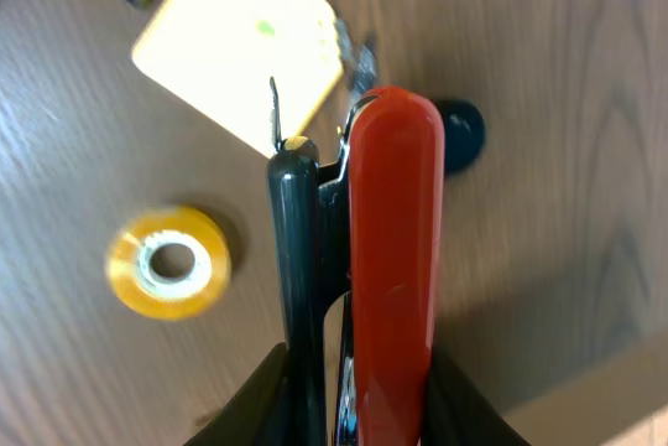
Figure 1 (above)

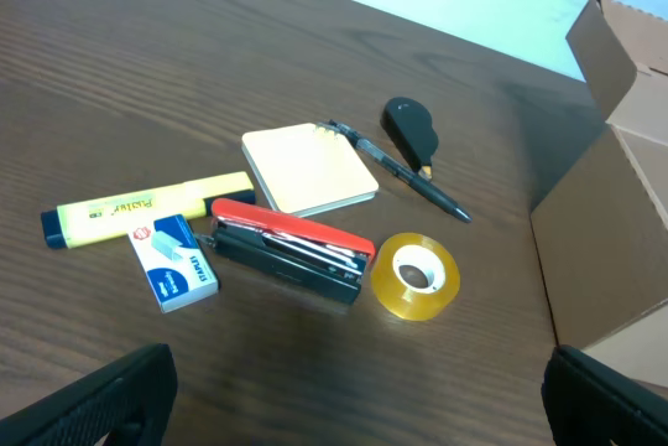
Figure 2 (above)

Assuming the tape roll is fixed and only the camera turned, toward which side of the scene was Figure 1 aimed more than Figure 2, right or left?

right

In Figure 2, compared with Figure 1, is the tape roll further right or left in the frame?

right

